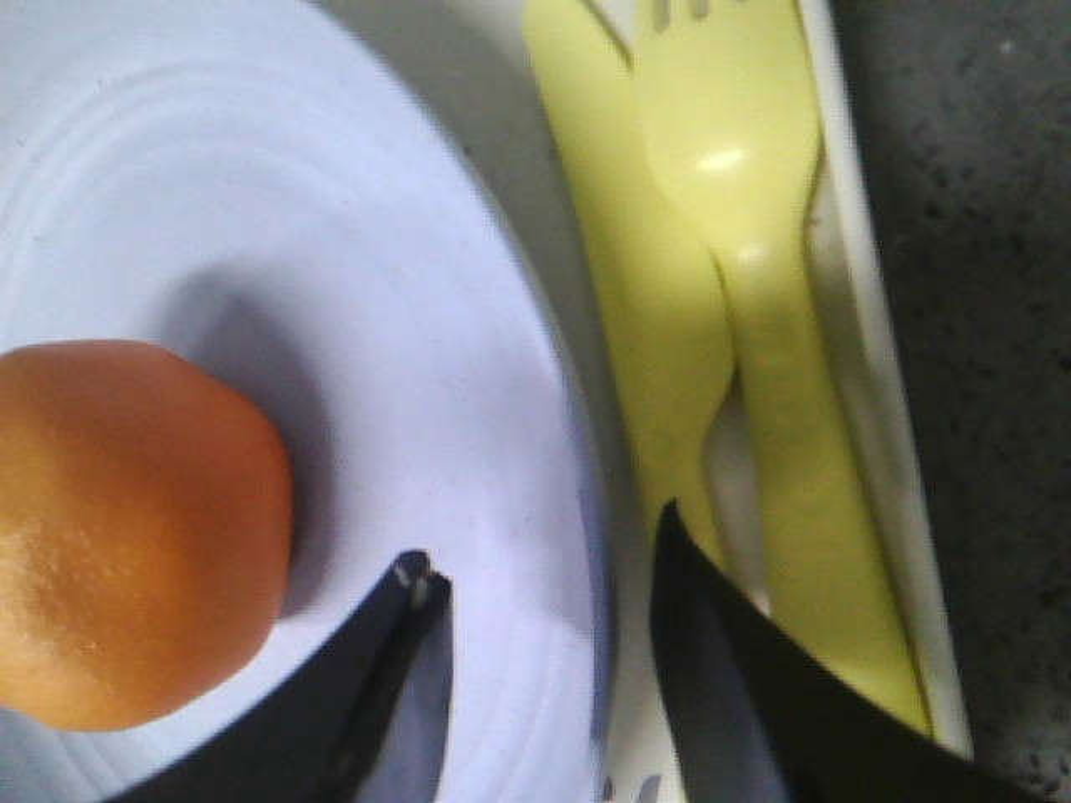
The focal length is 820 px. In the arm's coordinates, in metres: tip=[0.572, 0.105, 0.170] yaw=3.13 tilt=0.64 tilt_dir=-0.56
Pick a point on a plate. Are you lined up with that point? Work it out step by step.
Plate: at (228, 191)
Where the gripper would land if lowered straight down: (633, 565)
Gap right in the image ≈ -0.089 m
Gap up in the image ≈ 0.072 m
Image right, in the arm's axes = (cos(yaw), sin(yaw)) = (cos(3.13), sin(3.13)) = (-1.000, 0.012)
Image up, in the arm's axes = (-sin(yaw), cos(yaw)) = (-0.012, -1.000)
Move = gap right × image right + gap up × image up = -0.089 × (-1.000, 0.012) + 0.072 × (-0.012, -1.000) = (0.088, -0.073) m
Goal = tip + move = (0.572, 0.105) + (0.088, -0.073) = (0.660, 0.032) m
Length of the move = √(0.088² + (-0.073)²) = 0.114 m
Lined up (within 0.02 m)? 0.114 ≥ 0.02, so no
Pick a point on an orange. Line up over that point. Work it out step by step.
Orange: at (146, 502)
Where the gripper would land if lowered straight down: (633, 565)
Gap right in the image ≈ -0.064 m
Gap up in the image ≈ 0.013 m
Image right, in the arm's axes = (cos(yaw), sin(yaw)) = (cos(3.13), sin(3.13)) = (-1.000, 0.012)
Image up, in the arm's axes = (-sin(yaw), cos(yaw)) = (-0.012, -1.000)
Move = gap right × image right + gap up × image up = -0.064 × (-1.000, 0.012) + 0.013 × (-0.012, -1.000) = (0.064, -0.014) m
Goal = tip + move = (0.572, 0.105) + (0.064, -0.014) = (0.636, 0.091) m
Length of the move = √(0.064² + (-0.014)²) = 0.066 m
Lined up before the move (within 0.02 m)? 0.066 ≥ 0.02, so no
